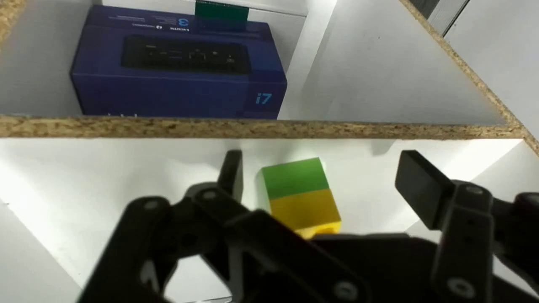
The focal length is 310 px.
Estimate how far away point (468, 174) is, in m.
0.208
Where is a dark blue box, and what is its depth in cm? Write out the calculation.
Pixel: (181, 84)
Edge pixels: (74, 56), (281, 61)
Span in pixels = sqrt((281 - 74)**2 + (61 - 56)**2) = 207 px
Actual span ~ 17.2 cm
Depth = focal length * actual span / span in pixels = 310 * 17.2 / 207 = 25.8 cm
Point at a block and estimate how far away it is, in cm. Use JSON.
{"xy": [300, 190], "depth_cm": 15.9}
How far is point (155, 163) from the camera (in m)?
0.144
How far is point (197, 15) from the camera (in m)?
0.314
